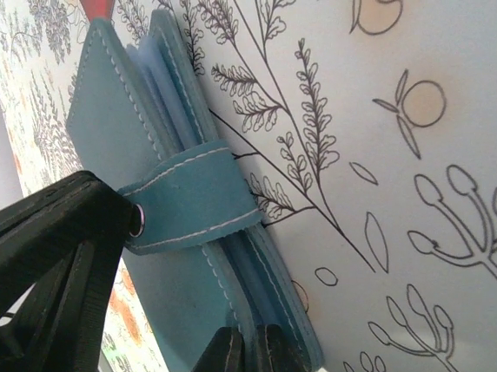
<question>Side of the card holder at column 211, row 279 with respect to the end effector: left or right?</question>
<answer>left</answer>
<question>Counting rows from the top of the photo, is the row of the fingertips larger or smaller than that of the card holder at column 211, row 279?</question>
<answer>larger</answer>
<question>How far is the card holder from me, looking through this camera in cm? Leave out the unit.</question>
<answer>9.2</answer>
